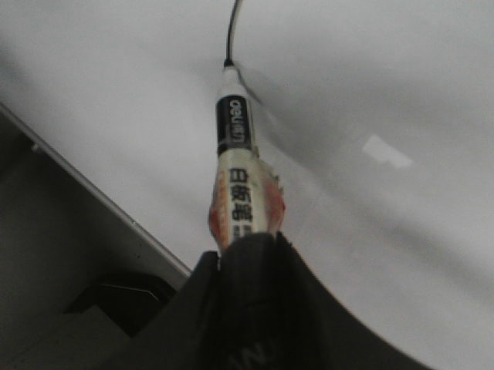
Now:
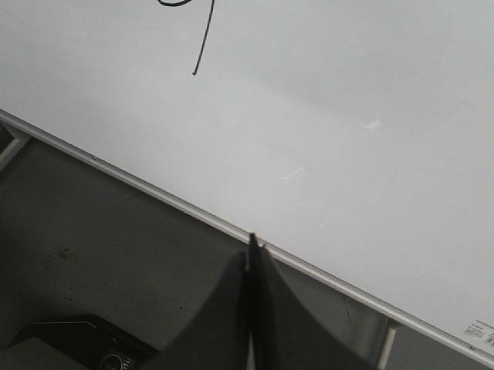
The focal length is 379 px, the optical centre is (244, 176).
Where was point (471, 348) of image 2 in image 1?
out of view
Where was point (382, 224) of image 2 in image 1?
out of view
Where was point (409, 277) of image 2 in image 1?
out of view
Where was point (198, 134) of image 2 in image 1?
hidden
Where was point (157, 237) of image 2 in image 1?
hidden
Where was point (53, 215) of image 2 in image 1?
hidden
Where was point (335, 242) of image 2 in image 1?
out of view
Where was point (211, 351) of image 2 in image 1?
on the gripper
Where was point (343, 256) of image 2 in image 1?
out of view
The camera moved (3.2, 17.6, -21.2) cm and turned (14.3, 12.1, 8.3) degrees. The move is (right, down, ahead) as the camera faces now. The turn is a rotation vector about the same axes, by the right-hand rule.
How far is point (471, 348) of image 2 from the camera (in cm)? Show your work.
Match in image 1: out of view, so can't triangulate
Depth ≈ 48.1 cm
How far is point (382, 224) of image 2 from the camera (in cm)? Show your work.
Match in image 1: out of view, so can't triangulate
Depth ≈ 41.1 cm
